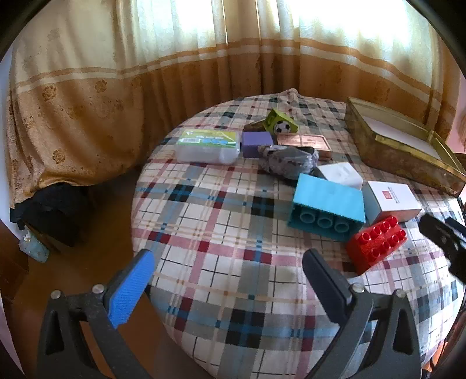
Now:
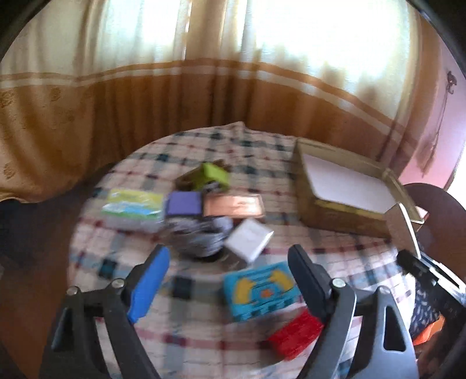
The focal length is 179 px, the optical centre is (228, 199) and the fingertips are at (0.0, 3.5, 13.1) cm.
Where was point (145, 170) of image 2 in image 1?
[212, 122]
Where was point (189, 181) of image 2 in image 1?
[259, 126]
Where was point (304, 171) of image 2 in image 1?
[359, 119]
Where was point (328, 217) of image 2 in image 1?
[387, 156]
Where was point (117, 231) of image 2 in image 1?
[190, 164]
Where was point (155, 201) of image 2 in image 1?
[230, 136]
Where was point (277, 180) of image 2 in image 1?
[336, 132]
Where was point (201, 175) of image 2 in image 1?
[271, 116]
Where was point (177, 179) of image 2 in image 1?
[246, 126]
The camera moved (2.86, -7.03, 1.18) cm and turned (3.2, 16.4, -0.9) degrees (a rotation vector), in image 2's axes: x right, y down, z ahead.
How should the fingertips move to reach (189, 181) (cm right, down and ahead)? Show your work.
Same point in image 1: (259, 126)
Lens distortion: too large to triangulate
Estimated depth ≈ 25.1 cm
Right of the camera = (x - centre x) × depth / focal length = (189 - 228) × 25.1 / 179 = -5.5 cm
Down from the camera = (y - centre y) × depth / focal length = (181 - 199) × 25.1 / 179 = -2.5 cm
From the fingertips = (right, down, depth) - fingertips = (-5.5, -2.5, 25.1) - (0.0, 3.5, 13.1) = (-5.5, -6.0, 12.0) cm
Between the fingers? no
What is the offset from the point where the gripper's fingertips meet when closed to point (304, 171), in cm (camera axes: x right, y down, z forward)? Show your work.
Same point in image 1: (359, 119)
Lens distortion: too large to triangulate
Estimated depth ≈ 25.0 cm
Right of the camera ≈ 11.6 cm
Down from the camera ≈ -4.2 cm
From the fingertips = (right, down, depth) - fingertips = (11.6, -4.2, 25.0) - (0.0, 3.5, 13.1) = (11.6, -7.7, 11.9) cm
Between the fingers? no
